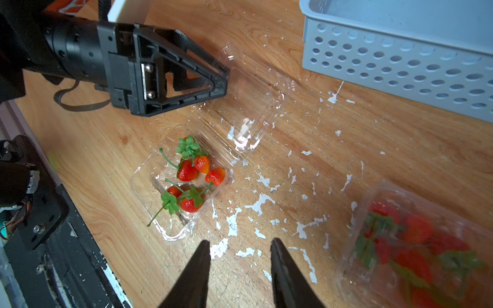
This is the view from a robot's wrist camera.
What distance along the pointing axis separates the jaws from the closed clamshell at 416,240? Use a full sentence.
Counting only the direction the gripper points, the closed clamshell at 416,240 is ahead of the jaw tips by 5.6 centimeters.

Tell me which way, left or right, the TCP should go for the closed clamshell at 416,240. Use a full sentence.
To line up with the closed clamshell at 416,240, the gripper must shift right.

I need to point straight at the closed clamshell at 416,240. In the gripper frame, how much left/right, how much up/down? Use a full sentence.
The gripper should go 17.3 centimeters to the right and 6.3 centimeters down.

